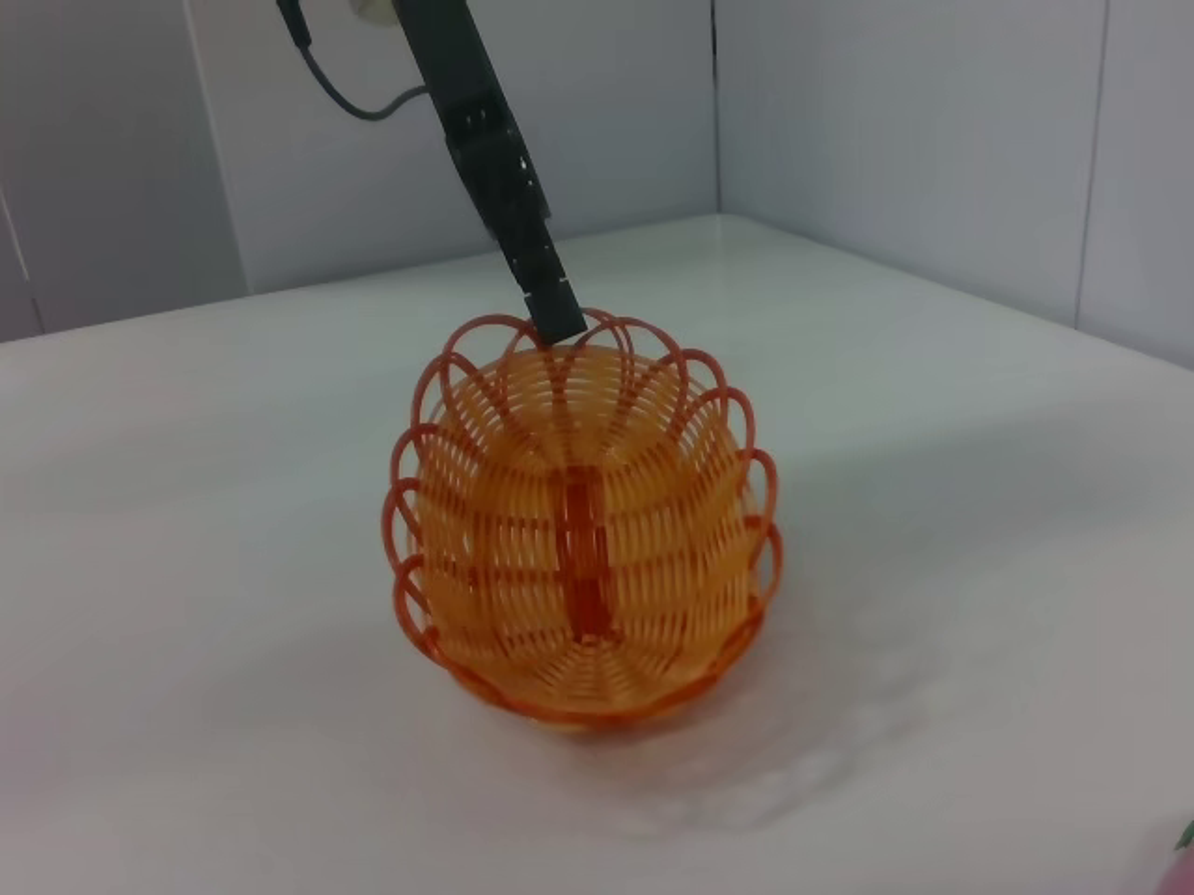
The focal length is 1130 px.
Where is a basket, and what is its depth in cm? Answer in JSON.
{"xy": [590, 530], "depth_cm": 38.6}
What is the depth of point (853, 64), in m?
0.793
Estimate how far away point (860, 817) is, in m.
0.309
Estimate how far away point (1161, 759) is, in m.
0.321
